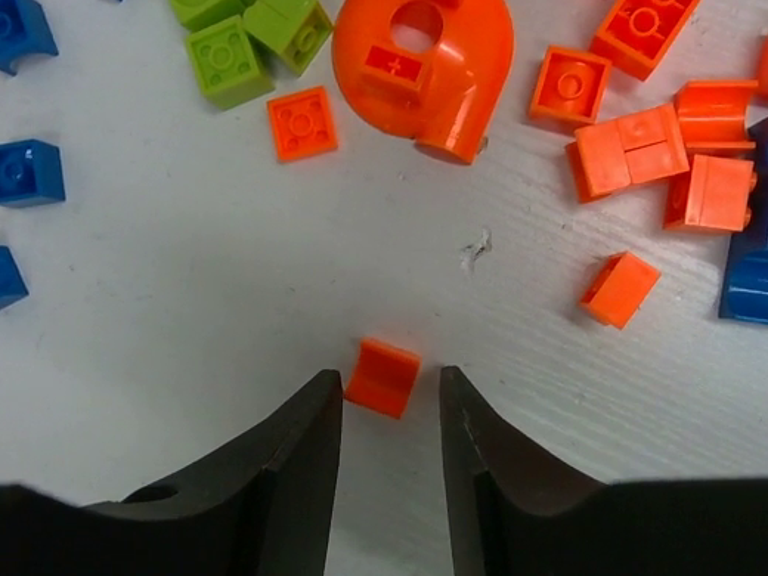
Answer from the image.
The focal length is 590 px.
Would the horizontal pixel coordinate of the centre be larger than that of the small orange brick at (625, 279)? No
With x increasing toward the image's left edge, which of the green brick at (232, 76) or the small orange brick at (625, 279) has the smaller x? The small orange brick
